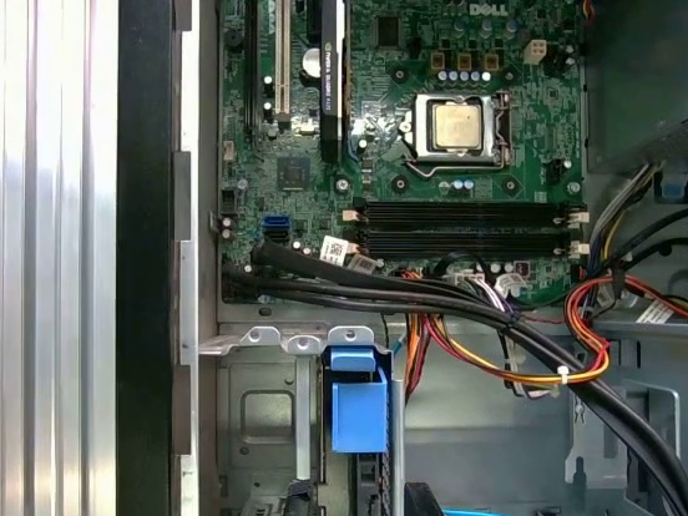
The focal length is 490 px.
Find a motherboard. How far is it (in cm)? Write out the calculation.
Position in the image: (401, 133)
Edge pixels: (219, 150), (581, 150)
Span in the image = 581 - 219 = 362 px
Physical span: about 24.5 cm
Depth = focal length * physical span / span in the image = 490 * 24.5 / 362 = 33.2 cm
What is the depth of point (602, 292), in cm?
31.8
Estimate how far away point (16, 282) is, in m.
0.338
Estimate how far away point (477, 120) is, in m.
0.327
